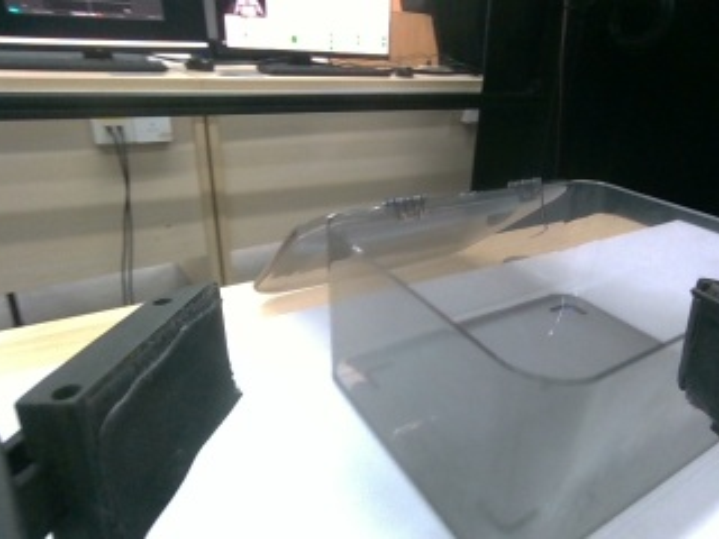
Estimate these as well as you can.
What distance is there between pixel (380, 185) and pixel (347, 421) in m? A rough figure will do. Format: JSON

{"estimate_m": 1.5}

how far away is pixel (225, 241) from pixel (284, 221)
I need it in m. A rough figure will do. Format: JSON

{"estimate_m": 0.2}

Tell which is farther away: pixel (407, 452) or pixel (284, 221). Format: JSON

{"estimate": "pixel (284, 221)"}

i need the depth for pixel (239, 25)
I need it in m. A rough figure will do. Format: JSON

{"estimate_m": 1.6}

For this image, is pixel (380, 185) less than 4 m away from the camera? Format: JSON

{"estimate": true}

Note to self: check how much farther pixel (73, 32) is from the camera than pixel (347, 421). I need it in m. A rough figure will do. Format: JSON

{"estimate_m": 1.1}

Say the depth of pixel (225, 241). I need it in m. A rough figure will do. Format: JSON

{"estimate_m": 1.5}

